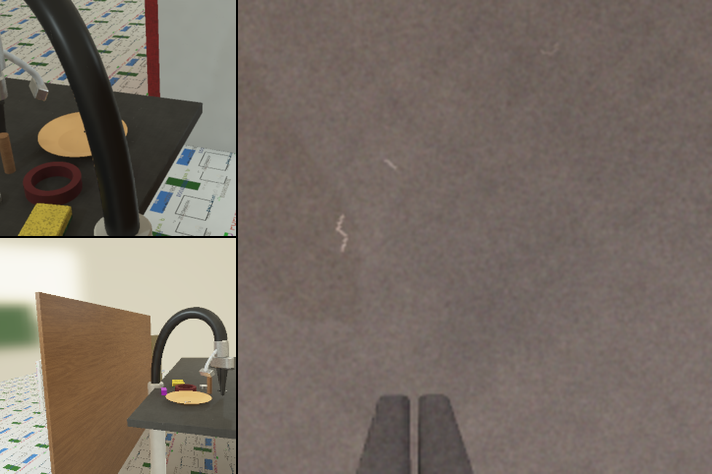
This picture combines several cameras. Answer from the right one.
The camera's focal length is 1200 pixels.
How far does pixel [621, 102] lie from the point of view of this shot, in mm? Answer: 122 mm
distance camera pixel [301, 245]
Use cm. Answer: 12.9 cm
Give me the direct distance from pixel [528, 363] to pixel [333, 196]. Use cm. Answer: 3.0 cm
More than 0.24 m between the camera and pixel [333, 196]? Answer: no
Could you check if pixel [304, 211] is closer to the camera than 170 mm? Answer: yes
